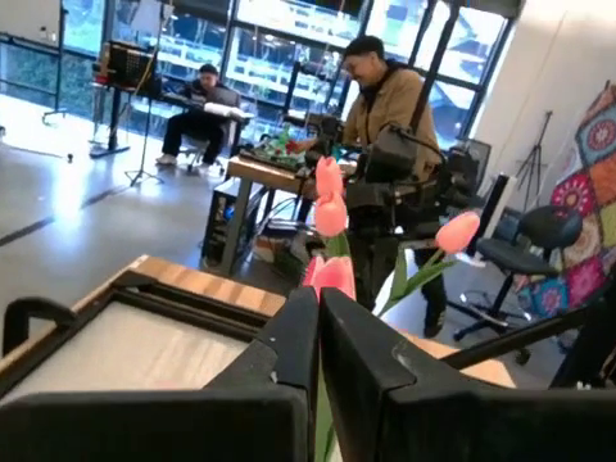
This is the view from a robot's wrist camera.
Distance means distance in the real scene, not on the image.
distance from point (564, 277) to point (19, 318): 10.7ft.
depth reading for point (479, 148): 14.5ft.
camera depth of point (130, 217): 9.8ft.
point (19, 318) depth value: 1.8ft.
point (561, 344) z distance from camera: 9.5ft.
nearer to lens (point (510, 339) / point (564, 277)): Point (510, 339).
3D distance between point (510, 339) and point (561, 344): 9.0ft.
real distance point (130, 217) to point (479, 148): 11.4ft.
